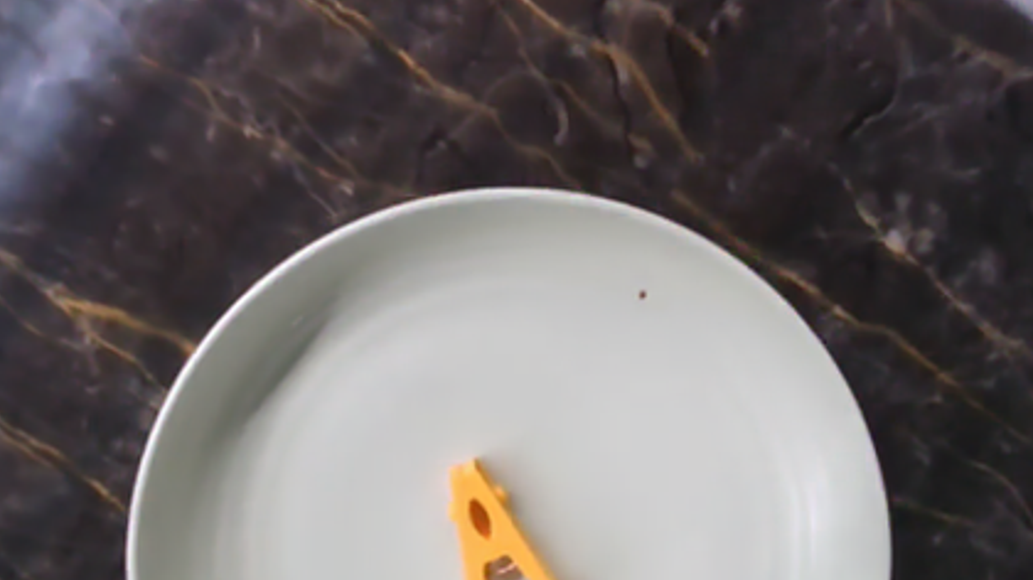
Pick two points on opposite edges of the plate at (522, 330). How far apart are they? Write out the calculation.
Real span ≈ 18.8 cm
Edges: (138, 481), (870, 449)
Span in the image = √((870 - 138)² + (481 - 449)²) = 733 px
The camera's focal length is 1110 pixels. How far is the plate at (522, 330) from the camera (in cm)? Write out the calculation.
Distance from the camera = focal length × real span / span in the image = 1110 × 18.8 / 733 = 28.5 cm
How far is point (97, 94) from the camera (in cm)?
30.0
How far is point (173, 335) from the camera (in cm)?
30.8
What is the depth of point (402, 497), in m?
0.312
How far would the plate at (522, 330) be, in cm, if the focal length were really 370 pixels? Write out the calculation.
Distance from the camera = focal length × real span / span in the image = 370 × 18.8 / 733 = 9.5 cm
